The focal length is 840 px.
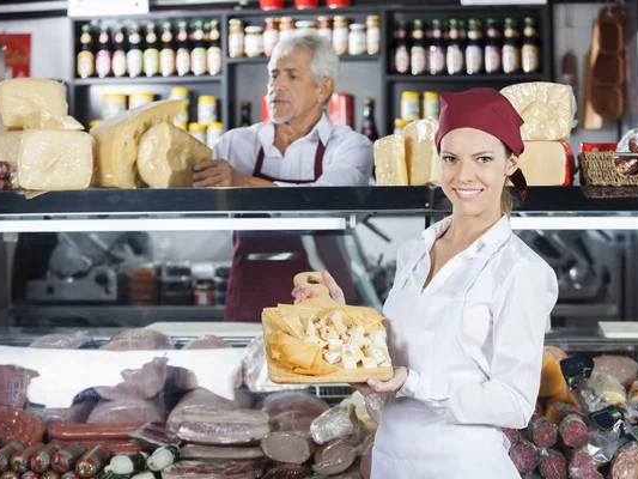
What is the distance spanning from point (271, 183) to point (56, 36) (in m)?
3.66

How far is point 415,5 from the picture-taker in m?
5.26

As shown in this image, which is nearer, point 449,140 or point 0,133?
point 449,140

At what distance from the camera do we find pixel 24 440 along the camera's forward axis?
7.73 ft

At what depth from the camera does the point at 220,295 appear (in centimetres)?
269

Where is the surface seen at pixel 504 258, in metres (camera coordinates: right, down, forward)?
(0.37, 0.04, 1.67)

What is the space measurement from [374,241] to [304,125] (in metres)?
1.03

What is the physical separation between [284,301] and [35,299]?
2.48 feet

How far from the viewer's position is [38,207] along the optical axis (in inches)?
87.3

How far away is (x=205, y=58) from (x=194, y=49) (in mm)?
87

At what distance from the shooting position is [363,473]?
222cm

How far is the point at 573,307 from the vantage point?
2943mm

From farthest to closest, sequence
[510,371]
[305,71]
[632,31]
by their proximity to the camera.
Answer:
[632,31]
[305,71]
[510,371]

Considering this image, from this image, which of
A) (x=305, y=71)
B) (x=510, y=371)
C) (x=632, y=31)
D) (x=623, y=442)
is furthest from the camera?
(x=632, y=31)

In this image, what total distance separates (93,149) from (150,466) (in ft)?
2.91

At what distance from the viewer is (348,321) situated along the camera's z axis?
1731mm

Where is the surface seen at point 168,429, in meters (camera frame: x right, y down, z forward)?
(-0.43, 0.54, 2.36)

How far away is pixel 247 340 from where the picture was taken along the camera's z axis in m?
2.52

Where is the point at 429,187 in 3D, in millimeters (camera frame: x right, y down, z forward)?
(283, -134, 2153)

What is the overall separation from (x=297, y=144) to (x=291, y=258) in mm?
988

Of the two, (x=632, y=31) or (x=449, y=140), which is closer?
(x=449, y=140)

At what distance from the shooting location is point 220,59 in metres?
5.34
